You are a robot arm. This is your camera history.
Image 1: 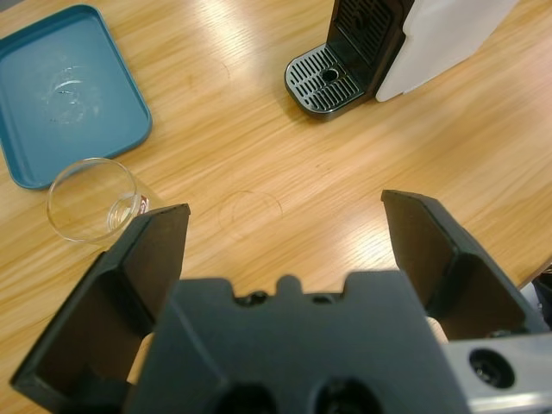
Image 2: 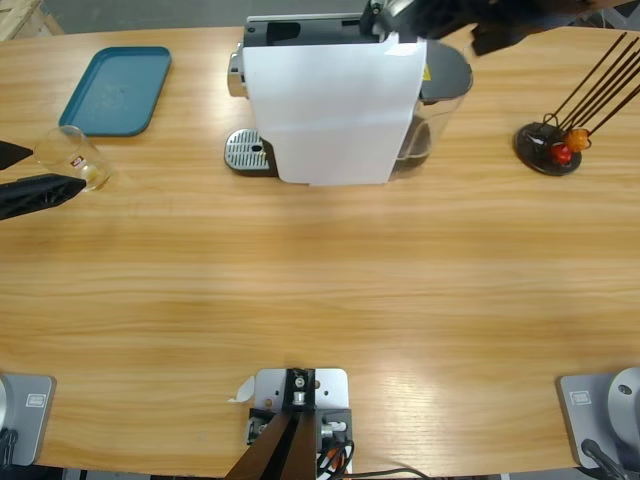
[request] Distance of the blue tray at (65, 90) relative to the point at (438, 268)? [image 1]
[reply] 44.5 centimeters.
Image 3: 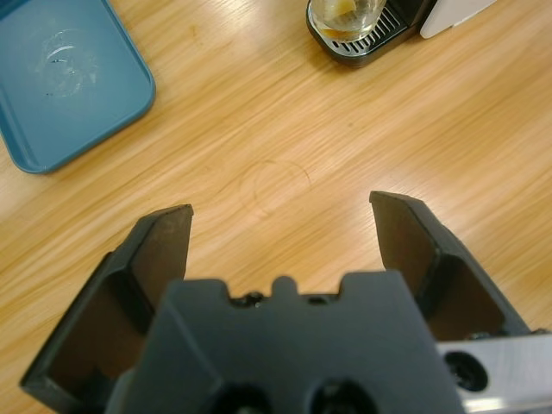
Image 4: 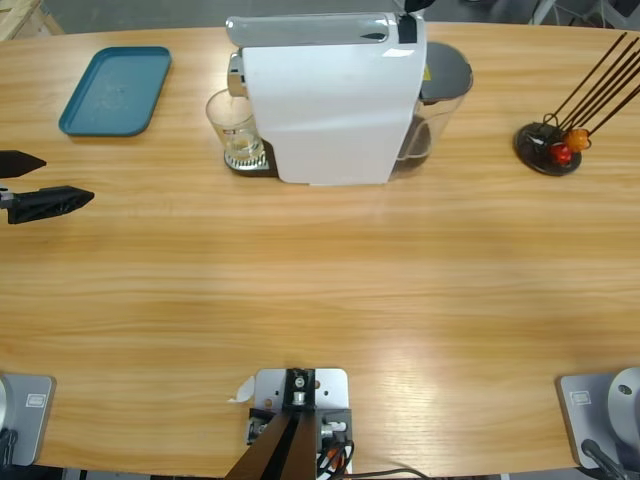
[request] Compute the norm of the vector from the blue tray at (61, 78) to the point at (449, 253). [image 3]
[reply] 39.6 centimeters.
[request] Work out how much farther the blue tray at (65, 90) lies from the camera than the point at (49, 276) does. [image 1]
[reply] 4.6 centimeters.
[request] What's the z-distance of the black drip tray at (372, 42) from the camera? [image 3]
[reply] 24.6 centimeters.
